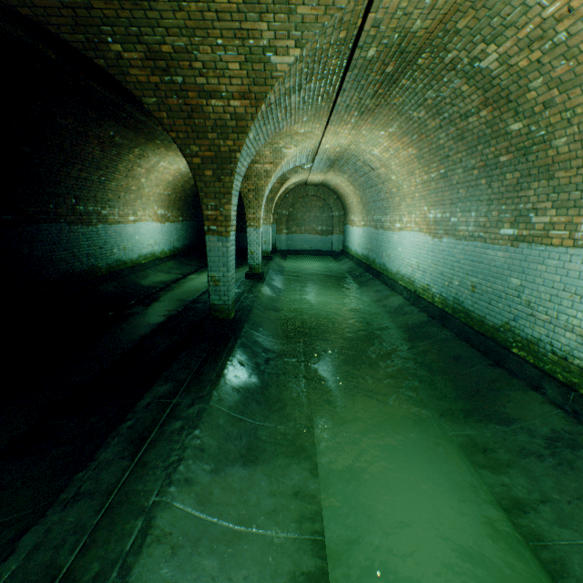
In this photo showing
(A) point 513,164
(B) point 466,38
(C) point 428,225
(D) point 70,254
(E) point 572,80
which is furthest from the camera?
(D) point 70,254

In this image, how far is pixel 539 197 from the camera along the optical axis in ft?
13.1

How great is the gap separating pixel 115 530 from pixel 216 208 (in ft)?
14.4

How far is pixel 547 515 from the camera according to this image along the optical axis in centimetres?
257

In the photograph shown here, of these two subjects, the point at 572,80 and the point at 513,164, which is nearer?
the point at 572,80

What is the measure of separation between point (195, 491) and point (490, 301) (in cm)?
518

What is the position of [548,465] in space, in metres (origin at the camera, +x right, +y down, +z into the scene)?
(2.66, 1.80, 3.01)

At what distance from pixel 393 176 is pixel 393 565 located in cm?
887

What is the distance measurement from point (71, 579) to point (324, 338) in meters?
5.36

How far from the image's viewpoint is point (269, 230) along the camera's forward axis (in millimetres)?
15016

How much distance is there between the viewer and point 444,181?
6.28 meters

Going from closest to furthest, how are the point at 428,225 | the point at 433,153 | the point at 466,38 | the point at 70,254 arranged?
the point at 466,38 < the point at 433,153 < the point at 428,225 < the point at 70,254

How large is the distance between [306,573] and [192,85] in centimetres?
539

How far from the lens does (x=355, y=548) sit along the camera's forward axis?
94.4 inches

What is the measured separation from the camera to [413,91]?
4.88 meters

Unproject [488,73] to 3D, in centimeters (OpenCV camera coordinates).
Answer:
(251, -278, 371)

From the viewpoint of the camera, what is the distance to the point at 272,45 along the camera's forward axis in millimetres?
3498

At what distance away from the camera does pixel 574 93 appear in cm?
309

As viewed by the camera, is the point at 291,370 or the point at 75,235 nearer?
the point at 291,370

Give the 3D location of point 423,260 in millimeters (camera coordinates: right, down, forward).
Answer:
(3454, -801, 7648)

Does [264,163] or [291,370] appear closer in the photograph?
[291,370]

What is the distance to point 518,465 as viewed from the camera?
3074 mm

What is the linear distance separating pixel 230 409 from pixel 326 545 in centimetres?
168
